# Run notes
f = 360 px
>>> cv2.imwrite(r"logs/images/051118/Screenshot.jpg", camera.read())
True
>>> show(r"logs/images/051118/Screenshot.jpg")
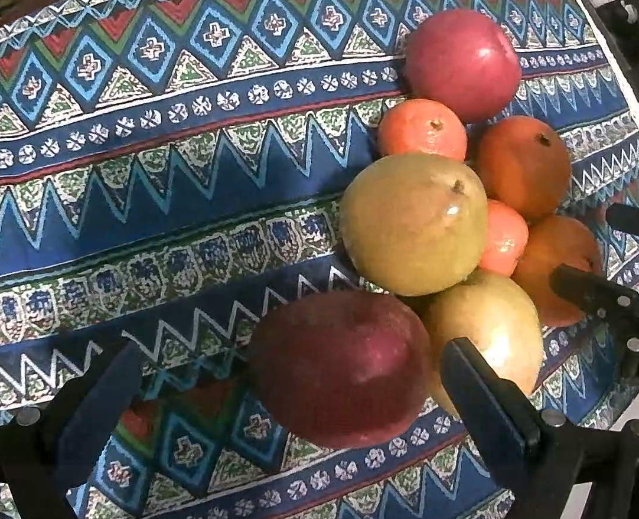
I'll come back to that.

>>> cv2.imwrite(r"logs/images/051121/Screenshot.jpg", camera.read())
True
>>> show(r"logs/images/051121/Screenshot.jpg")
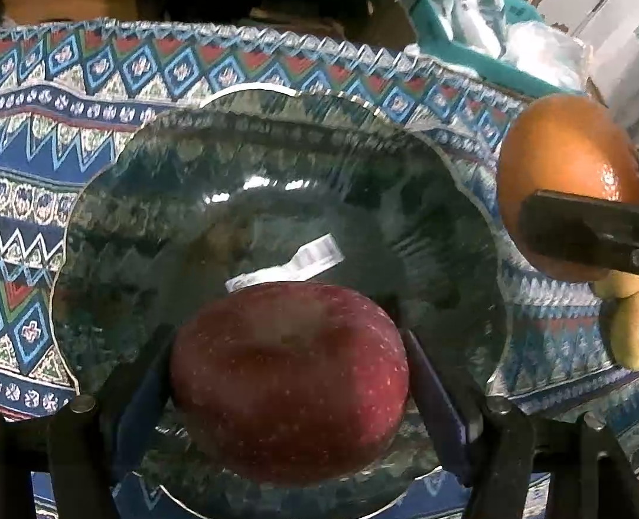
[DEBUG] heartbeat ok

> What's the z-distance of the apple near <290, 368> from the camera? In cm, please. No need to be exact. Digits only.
8
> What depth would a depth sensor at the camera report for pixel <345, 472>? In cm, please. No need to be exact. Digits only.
8
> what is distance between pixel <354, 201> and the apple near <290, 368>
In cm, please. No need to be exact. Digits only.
17
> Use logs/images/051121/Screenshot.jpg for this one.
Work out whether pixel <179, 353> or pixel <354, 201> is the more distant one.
pixel <354, 201>
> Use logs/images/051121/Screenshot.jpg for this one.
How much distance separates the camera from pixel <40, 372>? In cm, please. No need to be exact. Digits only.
16
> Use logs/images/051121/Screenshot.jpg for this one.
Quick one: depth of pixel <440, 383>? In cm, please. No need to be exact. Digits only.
9
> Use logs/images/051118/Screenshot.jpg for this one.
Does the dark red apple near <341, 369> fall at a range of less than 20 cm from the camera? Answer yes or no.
yes
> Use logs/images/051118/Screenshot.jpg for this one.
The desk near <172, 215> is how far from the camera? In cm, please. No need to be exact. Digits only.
16
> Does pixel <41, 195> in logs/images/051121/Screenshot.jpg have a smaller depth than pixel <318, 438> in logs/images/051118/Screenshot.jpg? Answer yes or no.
no
